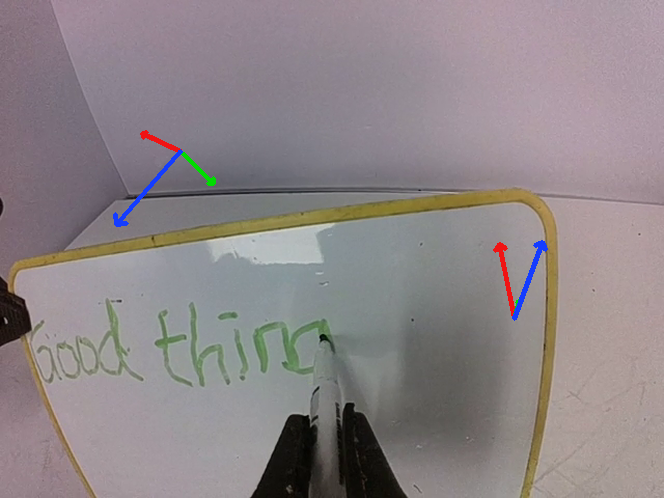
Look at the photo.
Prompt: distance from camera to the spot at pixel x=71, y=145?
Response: 651 mm.

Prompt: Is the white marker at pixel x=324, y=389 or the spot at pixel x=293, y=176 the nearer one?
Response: The white marker at pixel x=324, y=389.

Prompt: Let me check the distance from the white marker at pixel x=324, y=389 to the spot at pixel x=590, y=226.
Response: 448 mm.

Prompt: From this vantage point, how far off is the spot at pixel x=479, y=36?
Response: 377 mm.

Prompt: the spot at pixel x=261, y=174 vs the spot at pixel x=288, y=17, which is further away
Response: The spot at pixel x=261, y=174.

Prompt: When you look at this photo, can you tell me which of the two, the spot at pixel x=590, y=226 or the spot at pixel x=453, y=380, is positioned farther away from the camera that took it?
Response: The spot at pixel x=590, y=226.

